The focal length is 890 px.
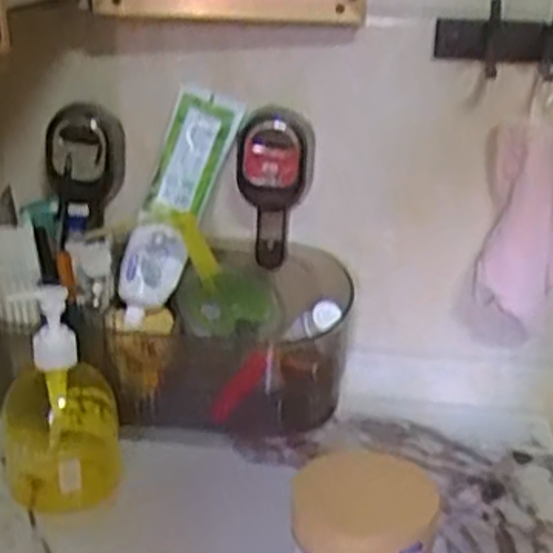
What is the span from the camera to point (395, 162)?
73.7 cm

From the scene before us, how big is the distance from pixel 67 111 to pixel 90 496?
1.019 ft

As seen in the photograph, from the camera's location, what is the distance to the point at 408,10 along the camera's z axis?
69.4cm

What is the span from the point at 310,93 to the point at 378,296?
0.187 m

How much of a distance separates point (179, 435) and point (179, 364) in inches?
2.30

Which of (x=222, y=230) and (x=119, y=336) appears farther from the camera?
(x=222, y=230)

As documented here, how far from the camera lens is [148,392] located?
73.3 cm

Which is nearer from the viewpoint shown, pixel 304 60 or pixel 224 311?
pixel 304 60

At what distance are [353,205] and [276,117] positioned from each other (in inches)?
3.89

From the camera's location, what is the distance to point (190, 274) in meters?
0.746

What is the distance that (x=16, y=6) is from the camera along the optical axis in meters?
0.583

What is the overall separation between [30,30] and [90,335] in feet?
0.733

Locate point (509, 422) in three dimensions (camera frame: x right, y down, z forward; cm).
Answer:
(20.9, 13.2, 79.8)

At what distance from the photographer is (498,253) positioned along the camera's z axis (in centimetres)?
70.4

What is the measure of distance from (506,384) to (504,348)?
0.110 ft

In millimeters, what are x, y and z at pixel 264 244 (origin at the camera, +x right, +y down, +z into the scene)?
(-11, -28, 777)

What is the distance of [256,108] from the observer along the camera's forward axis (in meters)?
0.720

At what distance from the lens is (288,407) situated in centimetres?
72.4

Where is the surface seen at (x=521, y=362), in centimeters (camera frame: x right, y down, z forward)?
(21.9, 7.7, 79.3)

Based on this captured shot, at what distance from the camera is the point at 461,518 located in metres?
0.672

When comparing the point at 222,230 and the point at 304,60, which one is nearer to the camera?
the point at 304,60
